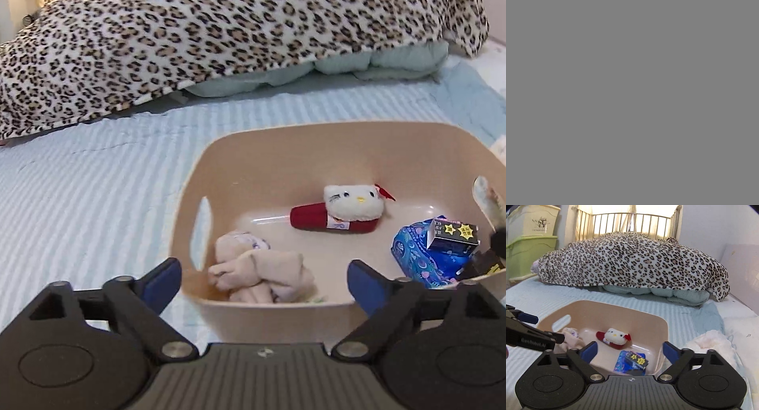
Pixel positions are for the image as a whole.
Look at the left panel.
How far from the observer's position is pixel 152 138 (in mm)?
522

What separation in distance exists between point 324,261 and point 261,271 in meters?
0.097

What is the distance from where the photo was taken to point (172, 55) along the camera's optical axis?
533mm

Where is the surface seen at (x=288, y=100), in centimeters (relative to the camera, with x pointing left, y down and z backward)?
(-7.2, -21.9, -59.1)

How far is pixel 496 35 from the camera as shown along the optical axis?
0.665 meters

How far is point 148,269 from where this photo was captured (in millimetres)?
311

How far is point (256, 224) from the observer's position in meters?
0.353

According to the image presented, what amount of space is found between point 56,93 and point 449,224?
0.768 meters

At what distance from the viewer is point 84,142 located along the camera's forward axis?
54.5cm

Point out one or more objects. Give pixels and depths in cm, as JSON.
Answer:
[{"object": "beige bin", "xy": [345, 139], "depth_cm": 30.4}, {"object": "bed", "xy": [66, 210], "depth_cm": 38.9}]

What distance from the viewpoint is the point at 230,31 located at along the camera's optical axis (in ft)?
1.671

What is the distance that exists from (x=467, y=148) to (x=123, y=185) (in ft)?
1.517

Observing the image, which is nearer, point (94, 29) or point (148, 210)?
point (148, 210)

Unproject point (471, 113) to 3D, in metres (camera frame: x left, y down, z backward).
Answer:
(-0.467, -0.191, -0.491)

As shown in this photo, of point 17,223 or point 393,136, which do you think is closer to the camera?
point 393,136

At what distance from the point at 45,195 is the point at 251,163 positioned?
1.213ft

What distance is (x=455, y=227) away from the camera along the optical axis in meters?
0.240
